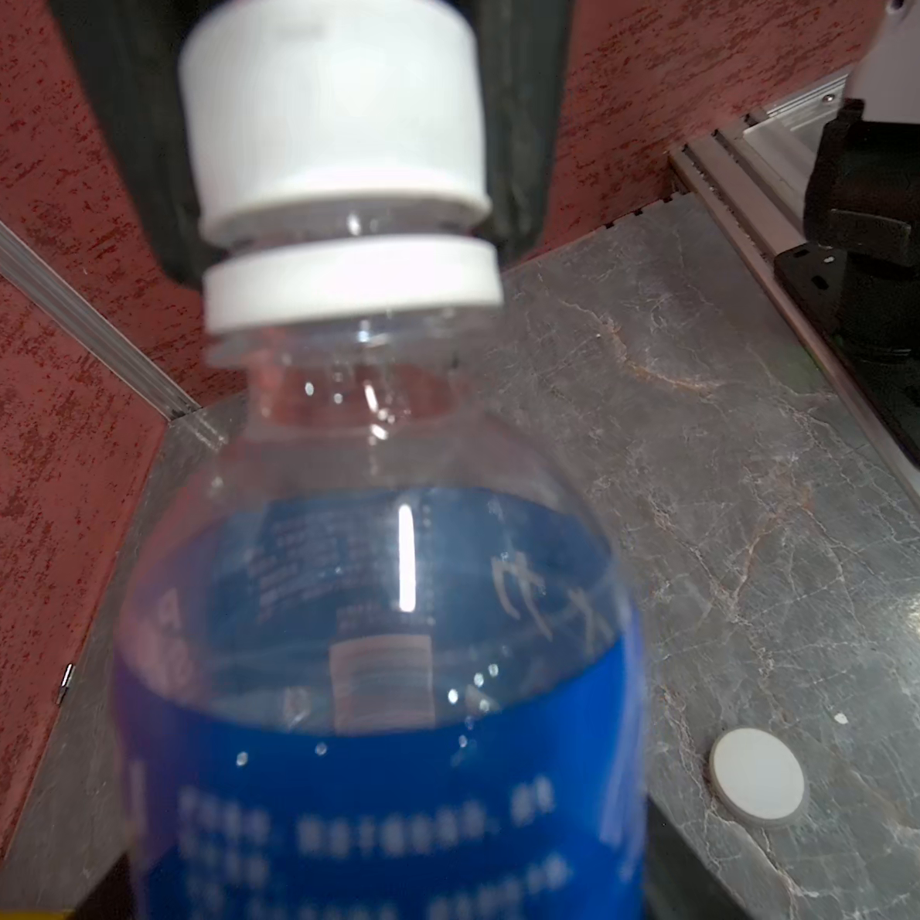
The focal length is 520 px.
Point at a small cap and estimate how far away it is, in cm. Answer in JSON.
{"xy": [758, 776], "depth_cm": 25.3}
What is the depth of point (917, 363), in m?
0.317
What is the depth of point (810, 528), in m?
0.309
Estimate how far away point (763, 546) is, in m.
0.316
